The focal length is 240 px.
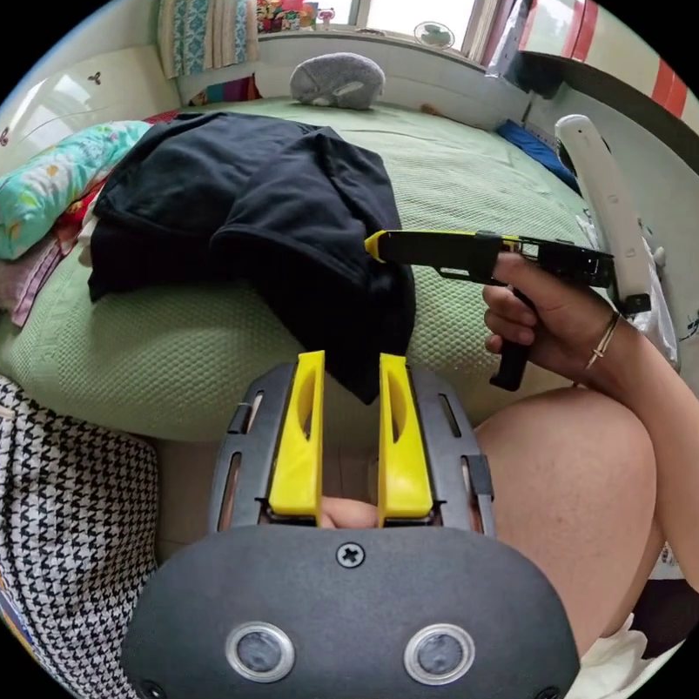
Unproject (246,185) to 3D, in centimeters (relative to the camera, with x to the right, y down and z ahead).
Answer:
(-10.6, -17.2, 21.1)

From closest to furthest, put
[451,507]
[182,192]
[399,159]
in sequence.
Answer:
1. [451,507]
2. [182,192]
3. [399,159]

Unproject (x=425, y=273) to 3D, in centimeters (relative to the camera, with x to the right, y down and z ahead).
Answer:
(8.8, -8.9, 27.1)

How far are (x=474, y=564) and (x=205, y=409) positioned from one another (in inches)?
10.16

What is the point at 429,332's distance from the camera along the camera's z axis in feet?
0.79

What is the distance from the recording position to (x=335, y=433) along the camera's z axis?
0.857 feet

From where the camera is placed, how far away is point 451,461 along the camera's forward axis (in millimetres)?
70

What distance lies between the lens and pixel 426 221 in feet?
1.11

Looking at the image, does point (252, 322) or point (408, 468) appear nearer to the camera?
point (408, 468)

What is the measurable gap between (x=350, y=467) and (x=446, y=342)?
0.47 metres

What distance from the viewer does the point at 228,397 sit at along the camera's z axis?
225 mm

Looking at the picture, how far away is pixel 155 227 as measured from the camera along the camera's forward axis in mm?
182

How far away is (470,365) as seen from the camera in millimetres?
243

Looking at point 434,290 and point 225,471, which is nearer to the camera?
point 225,471

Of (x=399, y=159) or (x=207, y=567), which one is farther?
(x=399, y=159)

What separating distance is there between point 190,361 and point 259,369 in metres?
0.08

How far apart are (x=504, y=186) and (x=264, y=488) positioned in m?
0.75

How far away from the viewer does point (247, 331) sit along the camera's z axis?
0.775ft

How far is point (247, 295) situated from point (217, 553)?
251 millimetres

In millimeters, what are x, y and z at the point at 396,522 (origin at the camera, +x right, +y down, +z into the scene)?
(14, 50, 59)

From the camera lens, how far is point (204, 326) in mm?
231

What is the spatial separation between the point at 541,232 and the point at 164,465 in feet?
3.61

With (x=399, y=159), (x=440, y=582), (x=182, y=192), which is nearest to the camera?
(x=440, y=582)
